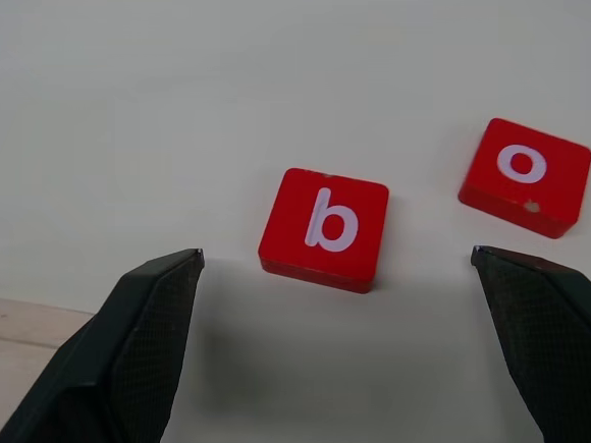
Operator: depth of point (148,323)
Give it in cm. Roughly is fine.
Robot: 7 cm.
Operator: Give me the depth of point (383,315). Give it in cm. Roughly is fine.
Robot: 11 cm.
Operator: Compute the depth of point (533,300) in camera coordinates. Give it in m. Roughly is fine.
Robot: 0.08 m.
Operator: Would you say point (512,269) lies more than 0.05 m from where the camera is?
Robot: Yes.
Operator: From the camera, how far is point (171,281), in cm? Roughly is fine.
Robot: 8 cm.
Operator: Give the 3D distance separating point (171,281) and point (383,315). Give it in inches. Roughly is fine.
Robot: 2 in.
